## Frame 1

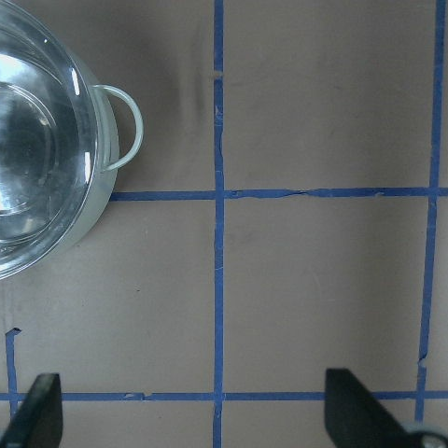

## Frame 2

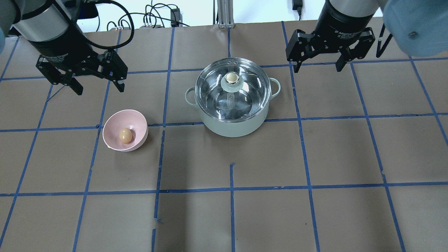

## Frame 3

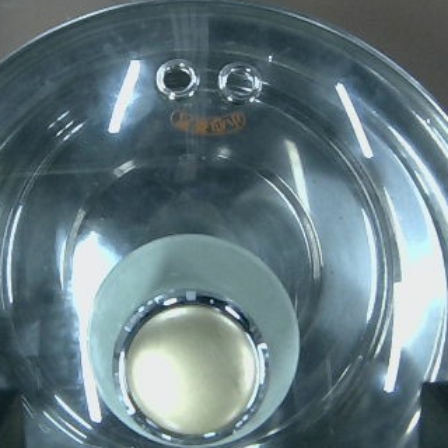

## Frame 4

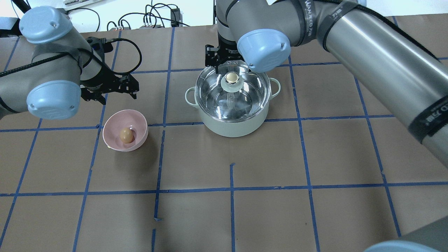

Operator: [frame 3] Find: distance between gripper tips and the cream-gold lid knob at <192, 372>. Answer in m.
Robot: My estimate: 0.024 m.
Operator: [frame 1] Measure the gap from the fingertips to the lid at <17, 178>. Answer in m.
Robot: About 0.275 m straight-line.
